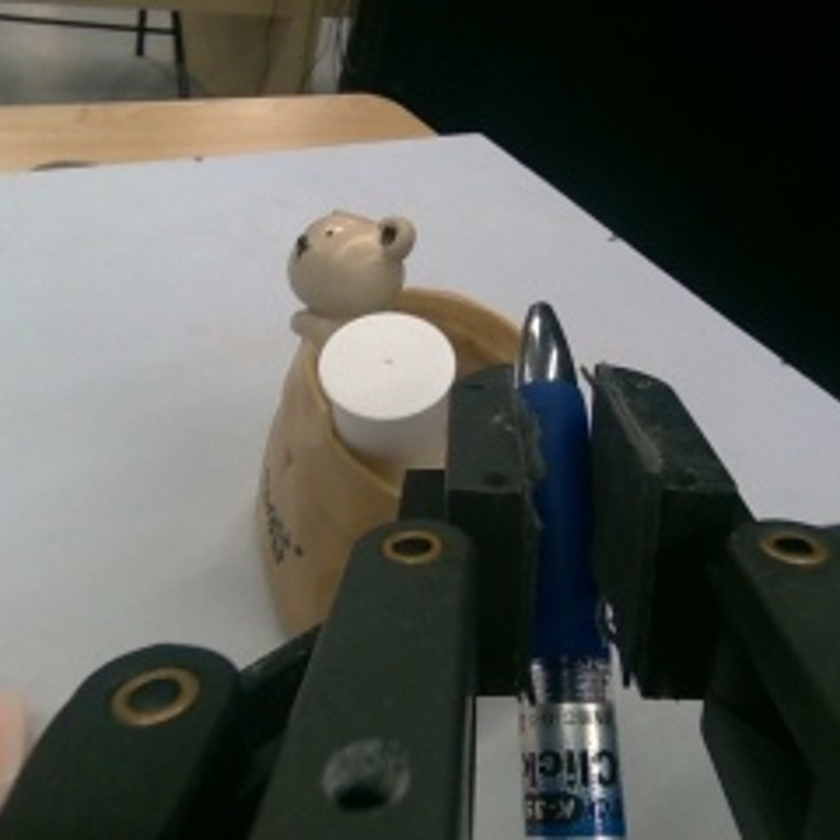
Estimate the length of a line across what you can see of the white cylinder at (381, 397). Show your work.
True size ≈ 3.0 cm
Edges: (371, 457), (397, 313)
Size in pixels = √((397 - 371)² + (457 - 313)²) = 146 px
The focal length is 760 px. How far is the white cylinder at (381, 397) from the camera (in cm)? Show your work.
Distance = focal length × true size / size in pixels = 760 × 3.0 / 146 = 15.6 cm
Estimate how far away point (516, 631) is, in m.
0.076
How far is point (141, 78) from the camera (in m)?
1.919
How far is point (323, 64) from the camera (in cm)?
171.5
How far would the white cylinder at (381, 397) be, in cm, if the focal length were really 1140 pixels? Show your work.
Distance = focal length × true size / size in pixels = 1140 × 3.0 / 146 = 23.4 cm
